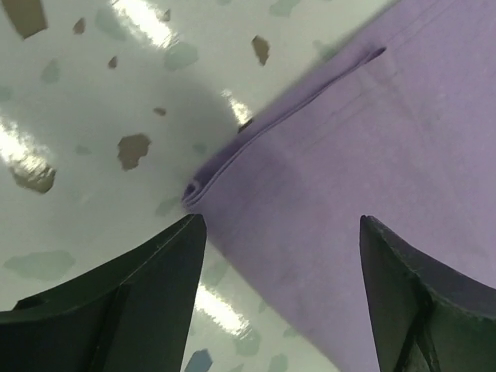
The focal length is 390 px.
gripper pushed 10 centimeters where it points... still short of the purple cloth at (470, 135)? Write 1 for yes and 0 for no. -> 0
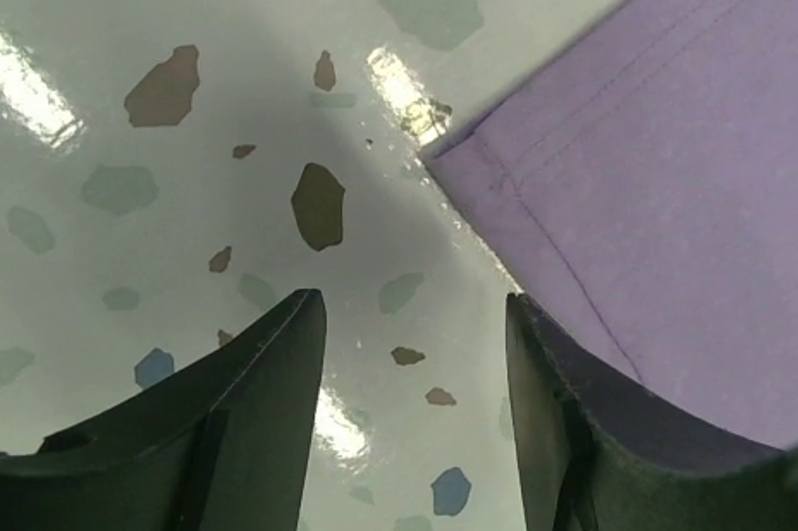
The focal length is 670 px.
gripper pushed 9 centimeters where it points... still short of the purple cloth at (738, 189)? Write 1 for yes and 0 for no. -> 0
